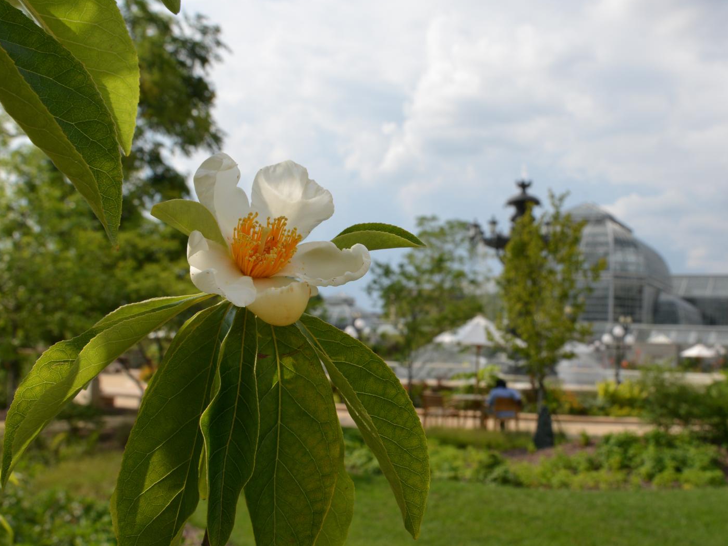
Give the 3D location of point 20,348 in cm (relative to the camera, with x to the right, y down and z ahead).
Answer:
(-476, 108, 1082)

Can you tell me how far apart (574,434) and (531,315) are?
252 centimetres

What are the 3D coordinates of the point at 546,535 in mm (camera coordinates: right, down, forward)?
(1777, 2555, 6786)

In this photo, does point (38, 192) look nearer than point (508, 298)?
Yes

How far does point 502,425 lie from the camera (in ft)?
44.9

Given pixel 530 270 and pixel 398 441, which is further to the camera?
pixel 530 270

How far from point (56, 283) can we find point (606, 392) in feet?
45.3

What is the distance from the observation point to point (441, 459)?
33.9 ft

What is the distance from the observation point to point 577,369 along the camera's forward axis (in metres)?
27.8

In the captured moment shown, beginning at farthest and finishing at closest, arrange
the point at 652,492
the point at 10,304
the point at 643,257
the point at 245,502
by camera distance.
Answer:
the point at 643,257
the point at 10,304
the point at 652,492
the point at 245,502

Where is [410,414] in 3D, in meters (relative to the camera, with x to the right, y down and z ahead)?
(0.04, 0.11, 0.57)

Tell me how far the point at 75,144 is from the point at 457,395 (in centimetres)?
1648

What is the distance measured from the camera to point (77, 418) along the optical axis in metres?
12.3

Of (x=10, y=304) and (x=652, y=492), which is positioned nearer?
(x=652, y=492)

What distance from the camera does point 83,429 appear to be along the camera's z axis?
1190 centimetres

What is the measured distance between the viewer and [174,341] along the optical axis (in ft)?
1.77

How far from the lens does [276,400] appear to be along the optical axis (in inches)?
21.9

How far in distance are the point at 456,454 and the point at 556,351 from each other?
402 centimetres

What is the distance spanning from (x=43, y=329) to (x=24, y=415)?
10263 mm

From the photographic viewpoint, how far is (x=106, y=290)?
34.8ft

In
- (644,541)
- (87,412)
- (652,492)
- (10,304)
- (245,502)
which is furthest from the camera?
(87,412)

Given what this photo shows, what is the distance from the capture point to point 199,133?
16982mm

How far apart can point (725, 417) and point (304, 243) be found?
11888 millimetres
